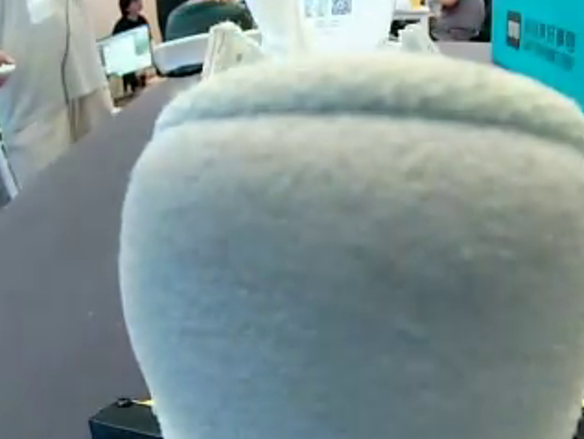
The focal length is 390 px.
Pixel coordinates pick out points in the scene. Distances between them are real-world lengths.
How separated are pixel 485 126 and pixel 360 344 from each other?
0.03m

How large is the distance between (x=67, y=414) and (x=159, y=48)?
180.3cm

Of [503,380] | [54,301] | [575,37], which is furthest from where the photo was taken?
[575,37]

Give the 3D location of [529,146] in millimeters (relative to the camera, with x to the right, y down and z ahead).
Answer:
(29, -10, 41)

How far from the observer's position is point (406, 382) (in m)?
0.04

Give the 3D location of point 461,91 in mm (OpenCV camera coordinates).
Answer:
(20, -16, 43)

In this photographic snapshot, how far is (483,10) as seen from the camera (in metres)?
2.10

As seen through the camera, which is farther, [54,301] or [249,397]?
[54,301]

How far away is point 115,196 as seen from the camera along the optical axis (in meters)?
0.32

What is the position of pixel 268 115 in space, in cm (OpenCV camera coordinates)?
(-0.3, -1.3, 4.8)

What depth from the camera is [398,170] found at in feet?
0.14

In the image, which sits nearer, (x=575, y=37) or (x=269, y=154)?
(x=269, y=154)

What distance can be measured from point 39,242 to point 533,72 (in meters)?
0.57

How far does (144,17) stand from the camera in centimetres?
286.7

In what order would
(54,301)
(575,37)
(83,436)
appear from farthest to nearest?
(575,37)
(54,301)
(83,436)

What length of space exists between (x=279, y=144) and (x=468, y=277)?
1.07 inches

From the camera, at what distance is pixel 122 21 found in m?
2.84

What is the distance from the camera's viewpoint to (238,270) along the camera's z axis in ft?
0.15

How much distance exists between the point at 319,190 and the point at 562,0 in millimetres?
438

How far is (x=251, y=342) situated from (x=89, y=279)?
0.22 meters

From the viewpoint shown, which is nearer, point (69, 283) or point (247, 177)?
point (247, 177)

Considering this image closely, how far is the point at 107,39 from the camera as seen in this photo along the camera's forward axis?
230.4 cm

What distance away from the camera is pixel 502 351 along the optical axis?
0.04 m
